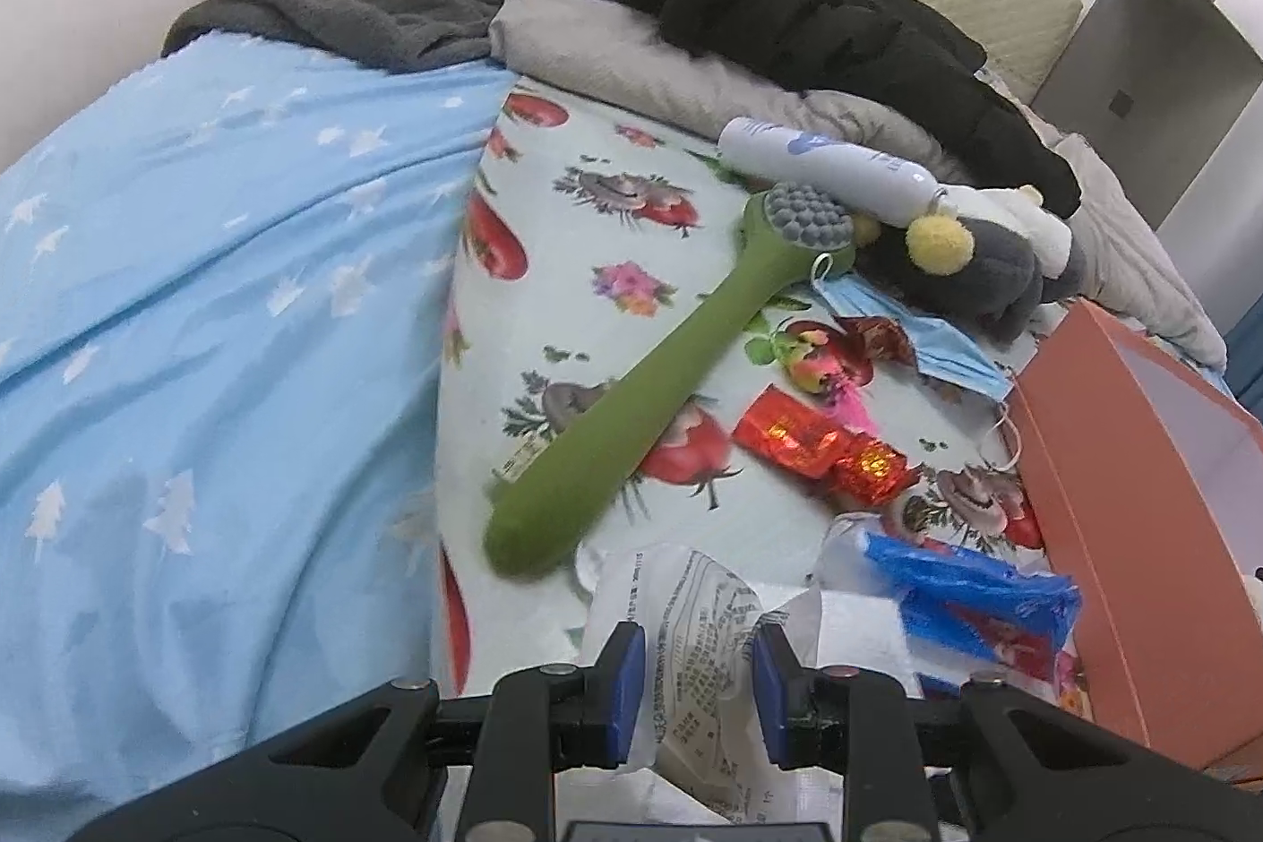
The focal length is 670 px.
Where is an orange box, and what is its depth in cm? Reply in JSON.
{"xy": [1156, 485], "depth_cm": 33.4}
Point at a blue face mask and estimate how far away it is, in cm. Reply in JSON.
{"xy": [948, 356], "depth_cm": 50.1}
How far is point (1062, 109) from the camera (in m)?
1.79
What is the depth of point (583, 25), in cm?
62.6
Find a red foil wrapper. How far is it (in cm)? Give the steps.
Location: (778, 428)
Edge pixels: (747, 410), (902, 491)
Size in pixels = √((902 - 747)² + (491 - 410)²) = 175 px
Physical size ≈ 9.7 cm
Depth = focal length · physical size / size in pixels = 670 · 9.7 / 175 = 37.1 cm
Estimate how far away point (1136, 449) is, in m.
0.36
